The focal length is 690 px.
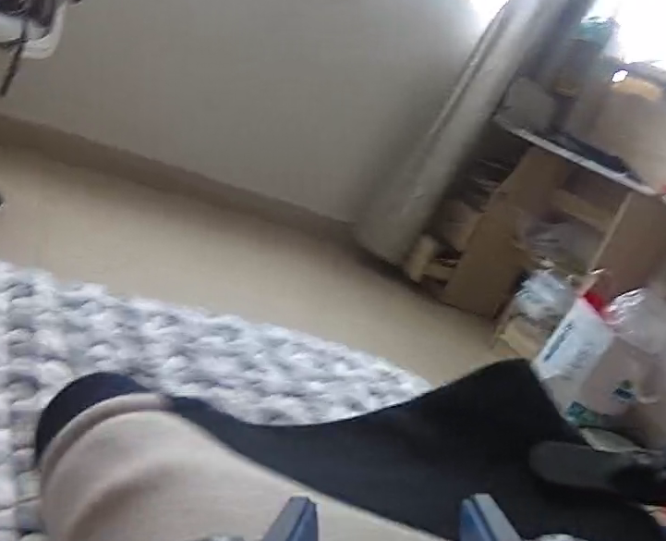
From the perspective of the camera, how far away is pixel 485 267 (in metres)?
2.558

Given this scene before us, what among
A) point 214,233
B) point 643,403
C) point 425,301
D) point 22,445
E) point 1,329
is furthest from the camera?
point 425,301

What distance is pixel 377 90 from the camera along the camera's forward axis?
8.391ft

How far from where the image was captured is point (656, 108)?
7.723 feet

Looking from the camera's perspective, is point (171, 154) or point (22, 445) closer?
point (22, 445)

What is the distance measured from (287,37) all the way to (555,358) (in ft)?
4.655

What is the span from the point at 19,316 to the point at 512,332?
6.642ft

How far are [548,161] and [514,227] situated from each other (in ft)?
0.938

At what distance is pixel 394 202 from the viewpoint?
2587 millimetres

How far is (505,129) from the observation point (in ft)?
8.196

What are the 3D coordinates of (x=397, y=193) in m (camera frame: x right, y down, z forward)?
(0.239, -0.289, 2.589)

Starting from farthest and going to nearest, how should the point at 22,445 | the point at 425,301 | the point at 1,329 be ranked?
1. the point at 425,301
2. the point at 1,329
3. the point at 22,445

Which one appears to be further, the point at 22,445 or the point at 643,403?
the point at 643,403

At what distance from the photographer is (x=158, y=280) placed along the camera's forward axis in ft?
5.407

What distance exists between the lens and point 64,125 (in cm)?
219.7

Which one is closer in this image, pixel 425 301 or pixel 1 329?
pixel 1 329

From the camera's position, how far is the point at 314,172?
2.601m

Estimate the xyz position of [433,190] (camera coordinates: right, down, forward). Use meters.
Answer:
(0.367, -0.296, 2.533)

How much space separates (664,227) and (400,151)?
1077mm

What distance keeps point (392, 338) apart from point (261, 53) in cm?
111.3

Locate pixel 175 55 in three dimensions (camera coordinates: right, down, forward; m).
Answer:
(-0.542, -0.739, 2.246)

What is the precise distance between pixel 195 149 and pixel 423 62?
923 millimetres

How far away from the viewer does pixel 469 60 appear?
2501mm
